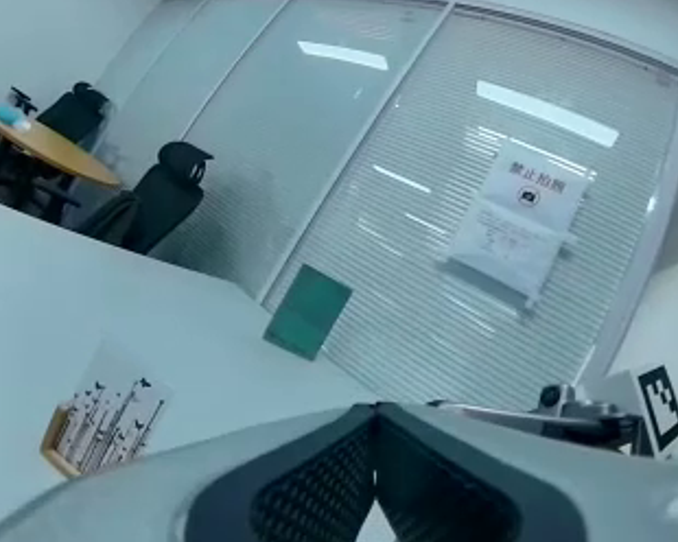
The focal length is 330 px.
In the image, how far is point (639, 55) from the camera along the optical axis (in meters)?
0.86

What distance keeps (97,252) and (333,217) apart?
2.660 feet

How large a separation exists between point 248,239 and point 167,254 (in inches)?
21.76

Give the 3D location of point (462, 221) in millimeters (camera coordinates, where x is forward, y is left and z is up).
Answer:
(1058, -417, 165)

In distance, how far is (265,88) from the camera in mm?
1646

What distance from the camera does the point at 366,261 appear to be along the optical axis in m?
1.19

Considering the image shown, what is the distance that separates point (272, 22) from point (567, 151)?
192.6 centimetres

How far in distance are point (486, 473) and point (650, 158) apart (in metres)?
1.37

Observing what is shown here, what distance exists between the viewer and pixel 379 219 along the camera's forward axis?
120.2 cm

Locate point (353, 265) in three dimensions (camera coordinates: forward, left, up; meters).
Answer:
(1.209, -0.051, 0.020)

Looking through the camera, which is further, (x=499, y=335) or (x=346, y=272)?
(x=346, y=272)

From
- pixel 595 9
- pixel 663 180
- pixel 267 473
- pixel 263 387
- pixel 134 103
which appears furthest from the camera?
pixel 134 103

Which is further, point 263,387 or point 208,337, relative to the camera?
point 208,337

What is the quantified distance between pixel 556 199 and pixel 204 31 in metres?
2.73

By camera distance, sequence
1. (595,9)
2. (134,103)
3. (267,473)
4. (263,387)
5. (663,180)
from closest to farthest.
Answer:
(267,473), (263,387), (663,180), (595,9), (134,103)

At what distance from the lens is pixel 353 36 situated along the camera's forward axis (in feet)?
4.85

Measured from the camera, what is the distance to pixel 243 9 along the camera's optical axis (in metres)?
2.00

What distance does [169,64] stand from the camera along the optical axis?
7.369 feet

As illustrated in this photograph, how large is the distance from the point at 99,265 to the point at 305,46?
154.6cm

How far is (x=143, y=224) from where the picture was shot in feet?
4.20

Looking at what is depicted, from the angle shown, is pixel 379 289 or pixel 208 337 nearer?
pixel 208 337

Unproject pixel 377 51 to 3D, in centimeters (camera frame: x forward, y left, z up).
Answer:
(138.9, -16.4, 106.2)

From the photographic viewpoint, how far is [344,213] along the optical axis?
126.9 cm
